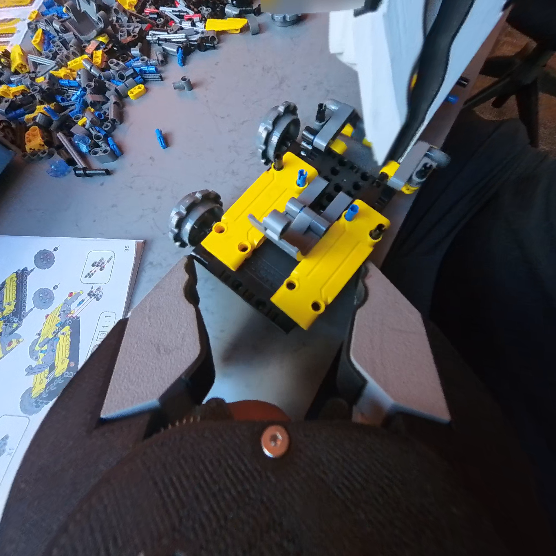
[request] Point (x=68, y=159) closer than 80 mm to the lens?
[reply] No
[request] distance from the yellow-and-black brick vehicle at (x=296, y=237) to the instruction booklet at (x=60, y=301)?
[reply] I'd say 162 mm.
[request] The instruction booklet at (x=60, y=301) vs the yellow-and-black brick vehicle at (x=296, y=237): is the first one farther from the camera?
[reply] Yes
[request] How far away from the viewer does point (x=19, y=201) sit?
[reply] Point (x=19, y=201) sits about 182 mm away.
